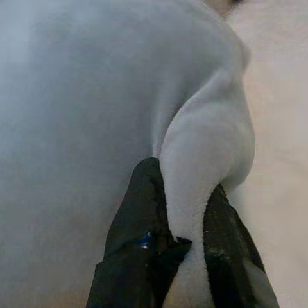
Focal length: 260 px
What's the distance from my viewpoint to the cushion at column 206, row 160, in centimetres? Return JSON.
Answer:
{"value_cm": 7.4}
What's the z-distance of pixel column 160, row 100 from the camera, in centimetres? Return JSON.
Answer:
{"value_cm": 10.6}
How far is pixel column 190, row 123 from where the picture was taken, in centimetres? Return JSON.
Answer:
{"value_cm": 8.5}
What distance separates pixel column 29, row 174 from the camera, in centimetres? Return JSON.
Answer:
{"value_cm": 8.8}
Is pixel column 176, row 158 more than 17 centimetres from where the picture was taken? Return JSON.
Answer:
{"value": false}
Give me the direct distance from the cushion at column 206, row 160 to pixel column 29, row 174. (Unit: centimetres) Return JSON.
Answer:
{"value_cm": 6.0}
